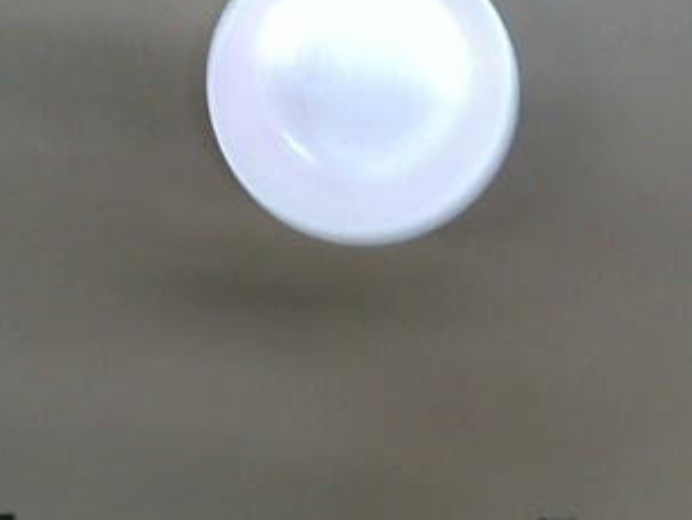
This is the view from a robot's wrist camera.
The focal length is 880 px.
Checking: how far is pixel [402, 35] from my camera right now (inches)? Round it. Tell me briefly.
The depth is 14 inches.
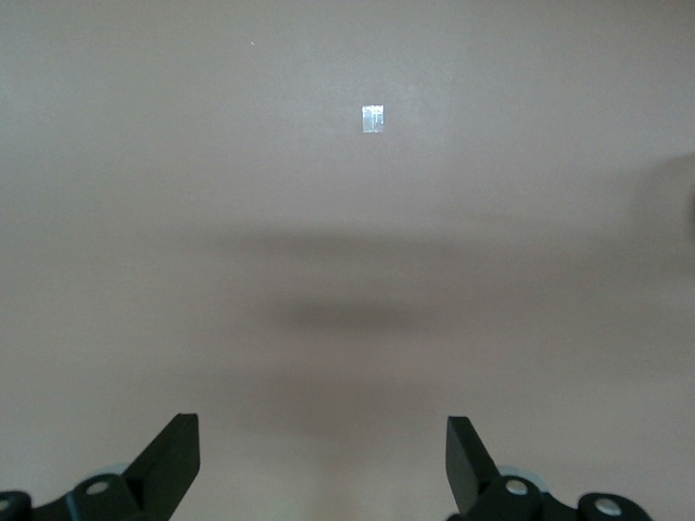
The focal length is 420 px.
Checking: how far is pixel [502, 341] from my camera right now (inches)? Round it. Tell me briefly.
The depth is 22 inches.
